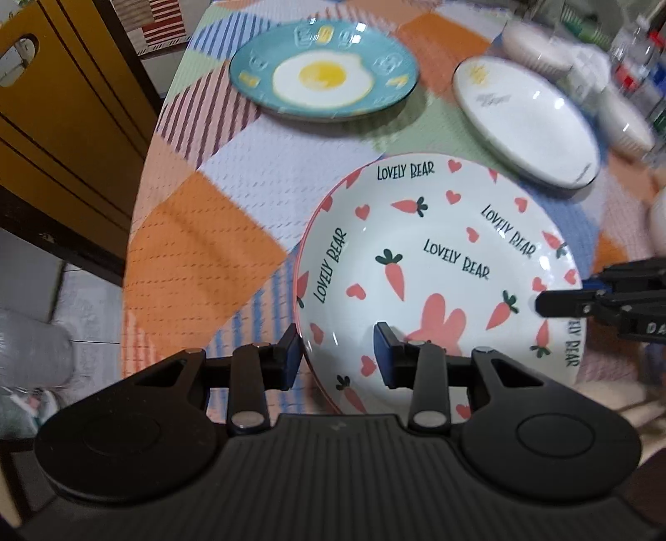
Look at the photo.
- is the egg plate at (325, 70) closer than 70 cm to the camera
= yes
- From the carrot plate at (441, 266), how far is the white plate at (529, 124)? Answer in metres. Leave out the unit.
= 0.249
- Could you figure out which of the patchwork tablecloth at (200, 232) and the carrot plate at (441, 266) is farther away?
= patchwork tablecloth
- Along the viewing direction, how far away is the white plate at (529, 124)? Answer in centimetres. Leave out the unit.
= 29.3
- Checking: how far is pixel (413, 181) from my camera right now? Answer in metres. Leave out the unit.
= 0.200
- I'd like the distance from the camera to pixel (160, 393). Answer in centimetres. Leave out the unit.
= 6.3
